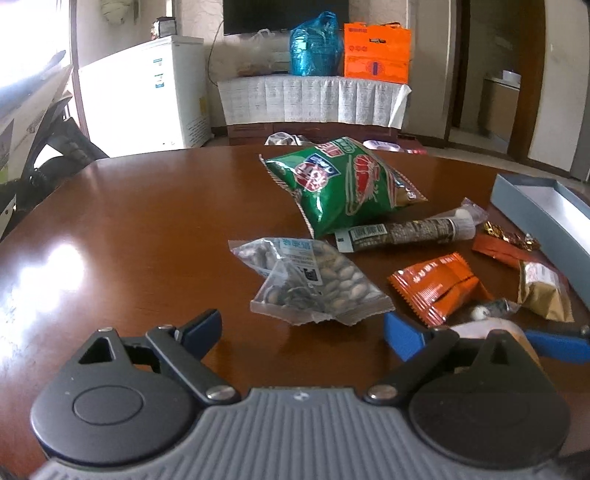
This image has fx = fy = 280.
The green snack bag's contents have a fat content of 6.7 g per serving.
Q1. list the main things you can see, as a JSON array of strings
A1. ["brown table", "green snack bag", "clear bag of pale nut-like pieces", "clear tube with dark contents", "orange wrapper", "gold wrapper", "grey-blue open box", "white chest appliance", "blue plastic bag", "orange bag", "white cloth", "gripper"]

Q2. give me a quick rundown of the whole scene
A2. A gripper is held over a shiny brown table with packaged snacks on it, including a green bag, a clear bag and some small wrapped items, next to a grey-blue open box. In the background there's a white chest appliance, a surface covered with a white cloth holding a blue bag and an orange bag, and a doorway on the right.

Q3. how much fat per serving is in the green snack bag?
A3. It has 6.7 g of fat per serving.

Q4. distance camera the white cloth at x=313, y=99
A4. It's 5.6 feet away.

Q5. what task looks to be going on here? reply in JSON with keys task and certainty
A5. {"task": "handling packaged snacks on a table, possibly sorting them or putting them in the open box", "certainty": "low"}

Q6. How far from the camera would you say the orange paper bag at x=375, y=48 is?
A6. Around 4.7 feet.

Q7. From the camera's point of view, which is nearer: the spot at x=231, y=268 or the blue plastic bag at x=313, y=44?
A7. The spot at x=231, y=268 is the nearer one.

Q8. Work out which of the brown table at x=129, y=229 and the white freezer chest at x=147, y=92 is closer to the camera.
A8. The brown table is closer.

